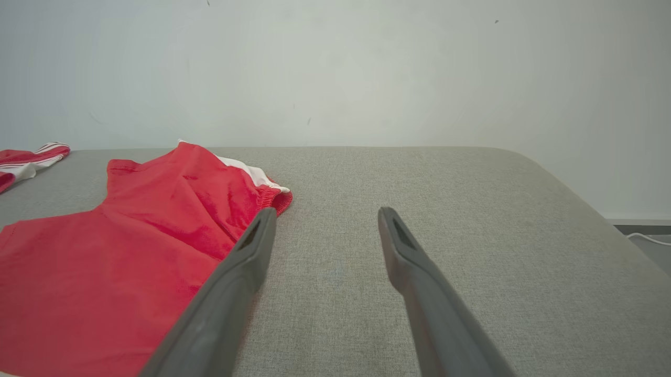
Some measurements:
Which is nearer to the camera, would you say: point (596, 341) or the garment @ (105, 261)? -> point (596, 341)
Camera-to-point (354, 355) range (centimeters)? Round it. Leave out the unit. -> 18
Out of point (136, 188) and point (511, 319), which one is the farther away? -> point (136, 188)
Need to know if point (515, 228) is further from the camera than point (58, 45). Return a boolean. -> False
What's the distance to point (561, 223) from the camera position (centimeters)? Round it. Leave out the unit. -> 28
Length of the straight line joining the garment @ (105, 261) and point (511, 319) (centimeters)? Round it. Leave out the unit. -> 35
